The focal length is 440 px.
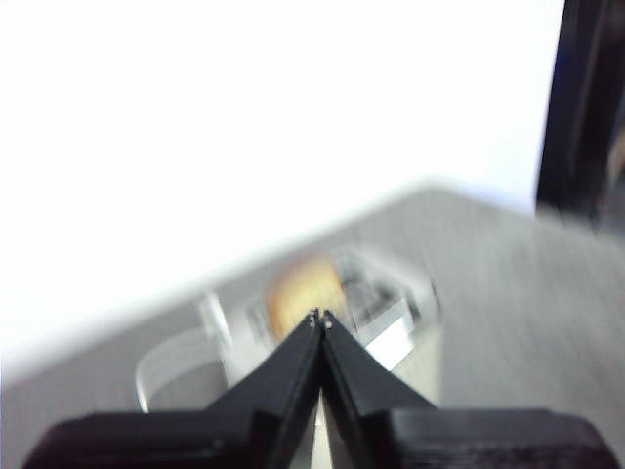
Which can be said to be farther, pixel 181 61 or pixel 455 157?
pixel 455 157

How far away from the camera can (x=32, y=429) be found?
0.606 meters

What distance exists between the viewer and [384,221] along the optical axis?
1072 mm

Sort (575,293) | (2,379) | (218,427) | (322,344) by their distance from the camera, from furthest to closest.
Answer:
1. (575,293)
2. (2,379)
3. (322,344)
4. (218,427)

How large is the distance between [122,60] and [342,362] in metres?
0.723

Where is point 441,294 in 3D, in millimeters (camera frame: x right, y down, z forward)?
(223, 109, 811)

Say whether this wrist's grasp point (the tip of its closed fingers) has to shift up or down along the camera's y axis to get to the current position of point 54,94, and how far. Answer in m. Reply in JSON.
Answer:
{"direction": "up", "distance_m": 0.230}

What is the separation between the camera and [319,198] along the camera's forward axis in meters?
1.075

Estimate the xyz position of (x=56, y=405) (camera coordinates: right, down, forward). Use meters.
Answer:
(-0.381, 0.246, 0.643)

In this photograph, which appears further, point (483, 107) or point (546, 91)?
point (546, 91)

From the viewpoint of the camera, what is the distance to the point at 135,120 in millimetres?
729

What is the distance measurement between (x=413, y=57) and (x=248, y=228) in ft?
1.933

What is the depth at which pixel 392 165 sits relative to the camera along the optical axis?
119.9 centimetres

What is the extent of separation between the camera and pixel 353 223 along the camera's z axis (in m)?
1.075

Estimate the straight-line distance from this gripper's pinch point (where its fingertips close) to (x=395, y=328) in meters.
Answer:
0.360

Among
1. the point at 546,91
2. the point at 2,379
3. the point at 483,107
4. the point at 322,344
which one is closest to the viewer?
the point at 322,344

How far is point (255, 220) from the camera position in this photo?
3.181 ft

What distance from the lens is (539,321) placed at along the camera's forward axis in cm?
72.9

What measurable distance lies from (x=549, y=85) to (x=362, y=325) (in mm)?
1465

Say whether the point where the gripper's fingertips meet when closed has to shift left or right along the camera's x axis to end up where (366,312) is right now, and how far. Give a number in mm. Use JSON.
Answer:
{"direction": "right", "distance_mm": 55}

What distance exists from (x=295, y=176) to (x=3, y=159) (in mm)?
539

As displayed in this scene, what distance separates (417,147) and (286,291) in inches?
34.29

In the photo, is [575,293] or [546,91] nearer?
[575,293]

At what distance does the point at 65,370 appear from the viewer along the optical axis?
0.708 m

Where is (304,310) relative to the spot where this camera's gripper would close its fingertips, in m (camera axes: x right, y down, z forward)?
(-0.018, 0.059, 0.373)

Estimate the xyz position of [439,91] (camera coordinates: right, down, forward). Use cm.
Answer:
(32.8, -39.2, 121.4)

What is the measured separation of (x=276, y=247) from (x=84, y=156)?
0.432 m
